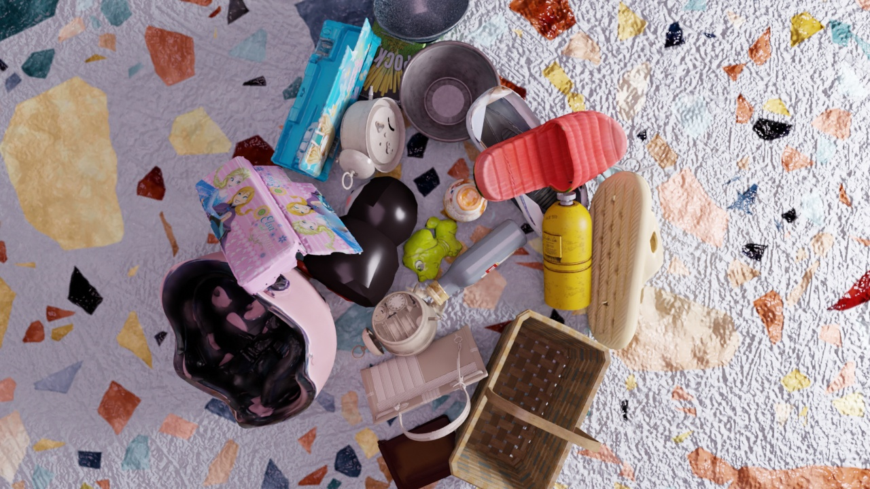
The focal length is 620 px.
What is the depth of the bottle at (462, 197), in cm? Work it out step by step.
Opposite edges: (443, 200), (487, 201)
True size parallel to the image plane ≈ 6.4 cm
Apparent size = sqrt((487 - 443)^2 + (201 - 200)^2) = 44 px
Depth = focal length * true size / apparent size = 620 * 6.4 / 44 = 90.2 cm
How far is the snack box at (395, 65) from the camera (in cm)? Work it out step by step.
Opposite edges: (392, 36), (364, 96)
True size parallel to the image plane ≈ 10.0 cm
Apparent size = sqrt((392 - 364)^2 + (96 - 36)^2) = 66 px
Depth = focal length * true size / apparent size = 620 * 10.0 / 66 = 93.9 cm
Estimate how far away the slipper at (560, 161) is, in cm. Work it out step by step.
Opposite edges: (479, 191), (622, 128)
True size parallel to the image plane ≈ 21.4 cm
Apparent size = sqrt((622 - 479)^2 + (191 - 128)^2) = 156 px
Depth = focal length * true size / apparent size = 620 * 21.4 / 156 = 85.1 cm
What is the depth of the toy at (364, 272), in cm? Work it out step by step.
Opposite edges: (409, 188), (332, 291)
True size parallel to the image plane ≈ 18.3 cm
Apparent size = sqrt((409 - 332)^2 + (291 - 188)^2) = 129 px
Depth = focal length * true size / apparent size = 620 * 18.3 / 129 = 88.0 cm
